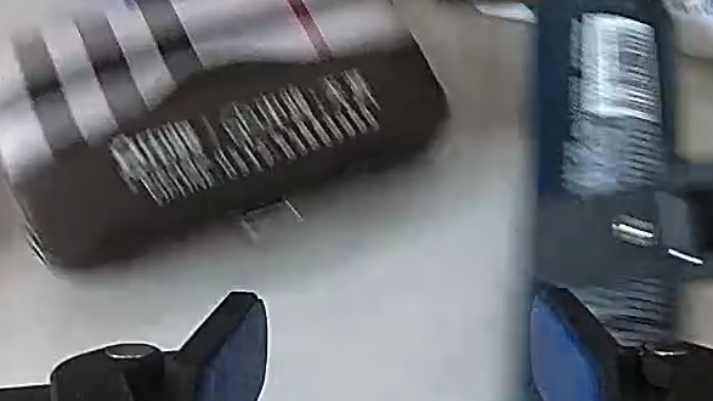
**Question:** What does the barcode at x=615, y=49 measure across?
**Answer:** ~2.0 cm

